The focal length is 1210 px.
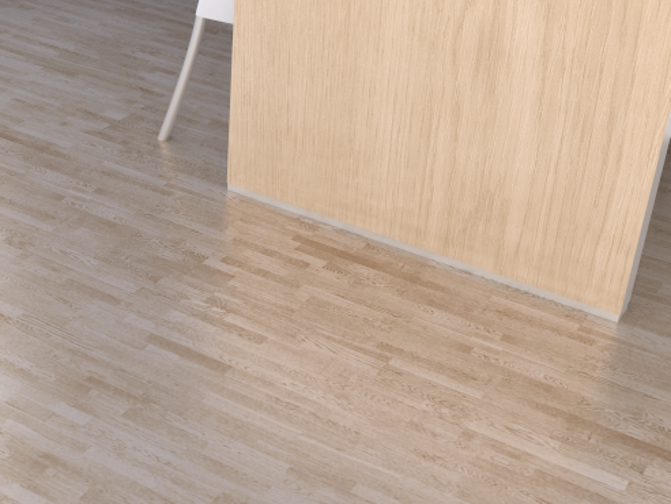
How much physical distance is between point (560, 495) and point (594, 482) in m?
0.08

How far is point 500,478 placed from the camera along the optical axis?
217 centimetres

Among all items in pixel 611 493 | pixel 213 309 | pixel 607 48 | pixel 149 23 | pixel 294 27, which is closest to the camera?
pixel 611 493

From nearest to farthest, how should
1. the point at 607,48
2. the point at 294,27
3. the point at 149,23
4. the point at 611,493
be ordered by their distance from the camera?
the point at 611,493 < the point at 607,48 < the point at 294,27 < the point at 149,23

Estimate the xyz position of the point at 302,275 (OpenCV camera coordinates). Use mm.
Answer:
(-74, 53, 2695)

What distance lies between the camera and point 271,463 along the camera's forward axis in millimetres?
2146

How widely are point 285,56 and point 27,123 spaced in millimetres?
881

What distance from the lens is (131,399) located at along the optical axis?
2264 millimetres

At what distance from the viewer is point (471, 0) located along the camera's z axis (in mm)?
2486

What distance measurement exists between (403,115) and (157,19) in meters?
1.60

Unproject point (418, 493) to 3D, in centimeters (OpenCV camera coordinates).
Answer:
(14, 42, 211)

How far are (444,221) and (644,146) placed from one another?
0.49 meters

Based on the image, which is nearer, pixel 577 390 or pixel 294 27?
pixel 577 390

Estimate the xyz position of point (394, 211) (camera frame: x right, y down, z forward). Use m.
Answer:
(0.13, -0.09, 2.80)

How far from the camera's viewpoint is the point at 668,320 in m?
2.66

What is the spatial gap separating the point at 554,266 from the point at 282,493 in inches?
35.1

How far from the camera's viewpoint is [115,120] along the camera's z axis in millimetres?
3311

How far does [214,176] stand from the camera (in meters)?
3.07

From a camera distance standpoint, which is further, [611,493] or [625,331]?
[625,331]

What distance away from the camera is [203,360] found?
2.39 metres

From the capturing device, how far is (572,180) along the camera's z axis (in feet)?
8.36

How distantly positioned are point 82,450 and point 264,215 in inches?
37.2

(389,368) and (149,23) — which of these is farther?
(149,23)
